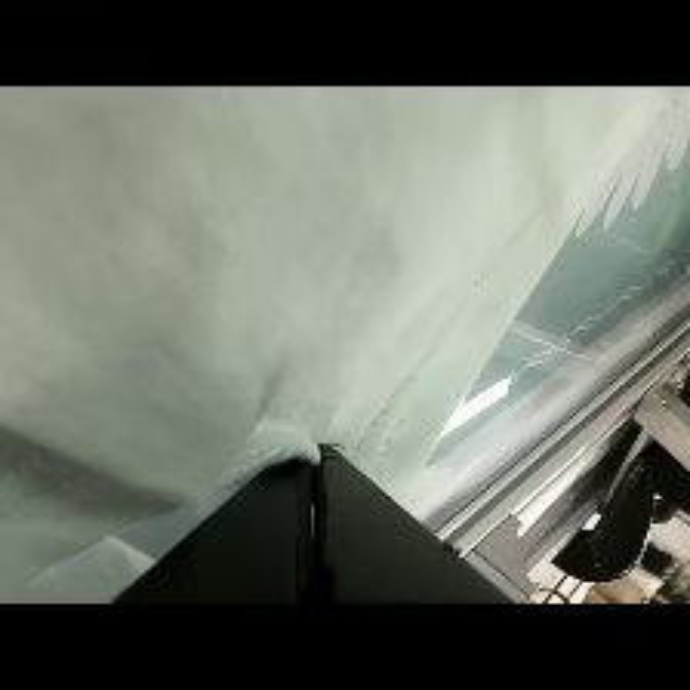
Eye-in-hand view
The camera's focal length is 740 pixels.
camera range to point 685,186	263 mm.
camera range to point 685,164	250 mm.
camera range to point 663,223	270 mm.
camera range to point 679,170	249 mm.
